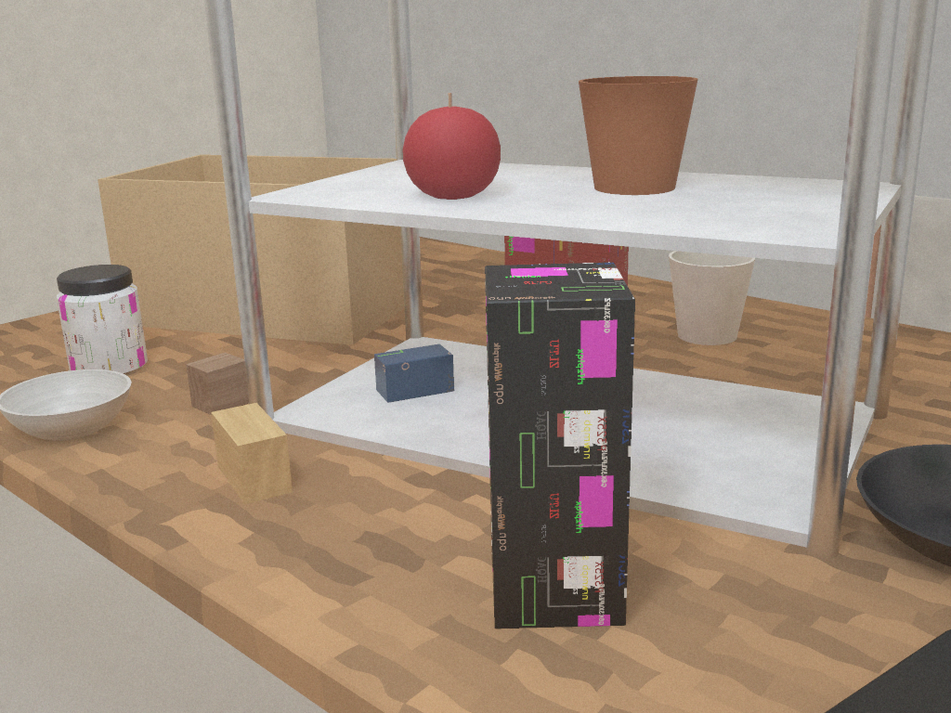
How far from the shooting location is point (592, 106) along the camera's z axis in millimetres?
730

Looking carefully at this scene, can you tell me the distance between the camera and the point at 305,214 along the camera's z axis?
0.741 metres

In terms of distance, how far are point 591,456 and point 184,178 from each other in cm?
86.7

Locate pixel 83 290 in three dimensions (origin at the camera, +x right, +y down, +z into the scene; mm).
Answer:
(-374, -63, 923)

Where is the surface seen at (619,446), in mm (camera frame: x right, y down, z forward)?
(77, 48, 514)

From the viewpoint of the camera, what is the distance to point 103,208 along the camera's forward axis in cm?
108.7

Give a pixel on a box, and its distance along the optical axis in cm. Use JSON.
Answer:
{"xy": [559, 442], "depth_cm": 51.3}

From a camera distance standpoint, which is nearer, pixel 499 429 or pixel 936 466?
pixel 499 429

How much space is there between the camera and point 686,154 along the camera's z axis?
3109 mm

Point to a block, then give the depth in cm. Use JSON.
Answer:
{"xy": [217, 382], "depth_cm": 85.9}

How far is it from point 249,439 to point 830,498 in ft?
1.300

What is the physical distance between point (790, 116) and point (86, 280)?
2.401m

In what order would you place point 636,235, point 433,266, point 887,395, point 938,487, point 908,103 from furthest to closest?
point 433,266 → point 887,395 → point 908,103 → point 938,487 → point 636,235

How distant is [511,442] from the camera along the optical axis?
51.3 cm

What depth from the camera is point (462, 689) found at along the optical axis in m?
0.504

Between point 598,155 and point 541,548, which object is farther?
point 598,155

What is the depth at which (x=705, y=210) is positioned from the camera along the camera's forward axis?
68.0 centimetres

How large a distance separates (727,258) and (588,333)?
59.5cm

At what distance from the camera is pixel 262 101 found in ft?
13.249
